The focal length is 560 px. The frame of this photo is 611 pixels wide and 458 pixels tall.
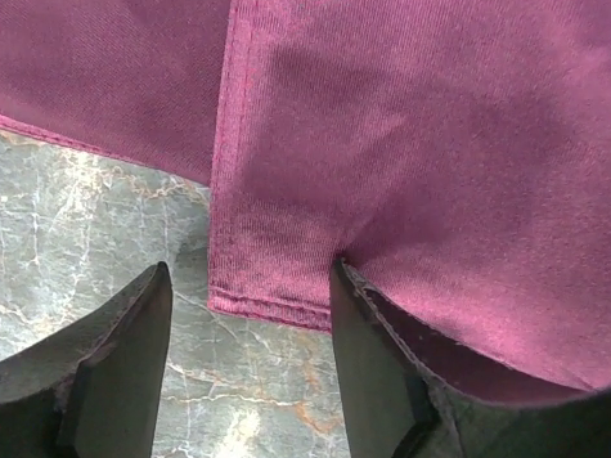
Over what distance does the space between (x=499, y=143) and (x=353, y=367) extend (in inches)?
2.53

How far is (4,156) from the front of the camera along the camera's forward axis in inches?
5.79

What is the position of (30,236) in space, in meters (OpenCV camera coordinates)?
(-0.080, 0.002, 0.155)

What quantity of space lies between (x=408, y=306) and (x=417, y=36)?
70mm

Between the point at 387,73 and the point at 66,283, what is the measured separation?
0.355ft

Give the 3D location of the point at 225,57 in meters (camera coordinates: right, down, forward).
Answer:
(-0.019, -0.041, 0.130)

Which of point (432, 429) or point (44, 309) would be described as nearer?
point (432, 429)

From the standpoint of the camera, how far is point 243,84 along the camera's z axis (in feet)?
0.432

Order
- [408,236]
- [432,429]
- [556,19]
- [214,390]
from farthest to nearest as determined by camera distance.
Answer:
[214,390]
[408,236]
[556,19]
[432,429]

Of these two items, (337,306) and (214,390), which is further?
(214,390)

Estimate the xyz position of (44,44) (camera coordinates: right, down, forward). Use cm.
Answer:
(-6.3, -4.5, 12.8)

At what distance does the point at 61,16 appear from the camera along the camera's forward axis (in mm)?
126

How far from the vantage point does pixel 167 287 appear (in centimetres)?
13.7

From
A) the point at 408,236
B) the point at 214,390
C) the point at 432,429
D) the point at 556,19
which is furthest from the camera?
the point at 214,390

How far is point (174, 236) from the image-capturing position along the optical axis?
154 mm

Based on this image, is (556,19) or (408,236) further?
(408,236)

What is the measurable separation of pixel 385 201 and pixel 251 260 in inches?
1.54

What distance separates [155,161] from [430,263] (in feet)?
0.250

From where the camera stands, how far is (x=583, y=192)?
13.7 cm

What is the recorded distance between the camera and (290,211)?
14.5cm

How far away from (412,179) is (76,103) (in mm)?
86

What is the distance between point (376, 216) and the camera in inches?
5.74

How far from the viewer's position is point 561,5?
123mm
